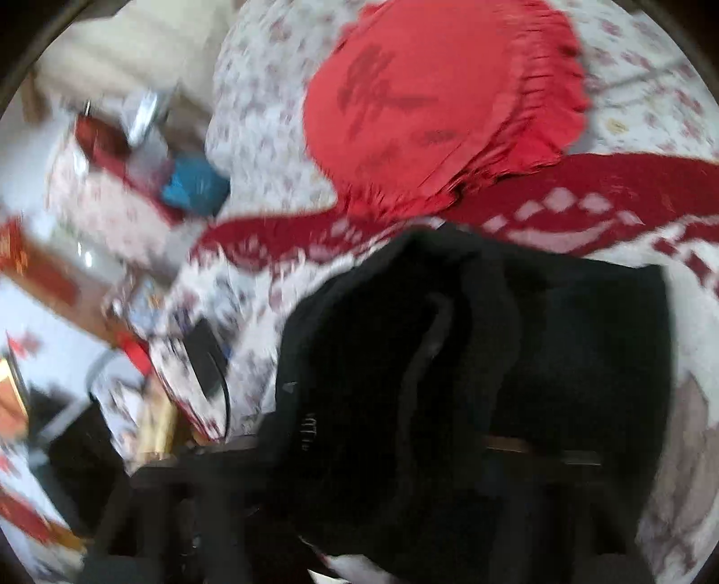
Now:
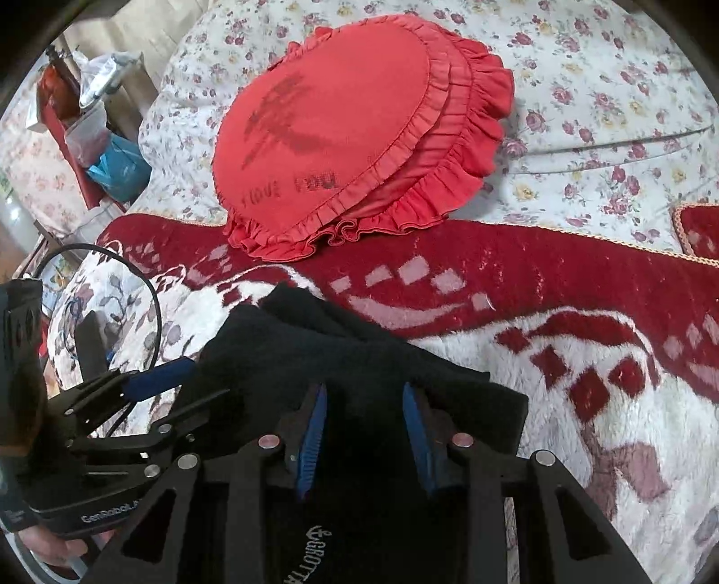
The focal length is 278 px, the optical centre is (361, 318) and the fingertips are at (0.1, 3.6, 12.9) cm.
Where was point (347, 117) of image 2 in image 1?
[446, 72]
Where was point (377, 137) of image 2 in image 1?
[481, 86]
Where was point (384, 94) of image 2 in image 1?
[471, 46]
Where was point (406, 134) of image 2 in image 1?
[507, 80]
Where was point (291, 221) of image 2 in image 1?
[419, 177]
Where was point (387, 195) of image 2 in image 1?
[507, 138]
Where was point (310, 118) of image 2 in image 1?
[406, 81]
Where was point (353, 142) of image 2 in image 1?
[460, 93]
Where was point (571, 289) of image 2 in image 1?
[688, 201]
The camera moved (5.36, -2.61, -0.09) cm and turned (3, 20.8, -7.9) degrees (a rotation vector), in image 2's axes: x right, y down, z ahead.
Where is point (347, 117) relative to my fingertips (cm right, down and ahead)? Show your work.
Match in image 1: (446, 72)
Lens distortion: too large to triangulate
Depth ≈ 21.3 cm
Right of the camera ≈ -1.3 cm
Down from the camera ≈ -19.1 cm
From the fingertips = (right, down, depth) − fingertips = (-1.3, -19.1, 21.3) − (0.1, 3.6, 12.9) = (-1.4, -22.7, 8.4) cm
Between the fingers? no
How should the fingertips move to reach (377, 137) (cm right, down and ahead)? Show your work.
Match in image 1: (481, 86)
Lens distortion: too large to triangulate
Depth ≈ 21.2 cm
Right of the camera ≈ 1.5 cm
Down from the camera ≈ -16.3 cm
From the fingertips = (right, down, depth) − fingertips = (1.5, -16.3, 21.2) − (0.1, 3.6, 12.9) = (1.4, -19.9, 8.3) cm
Between the fingers? no
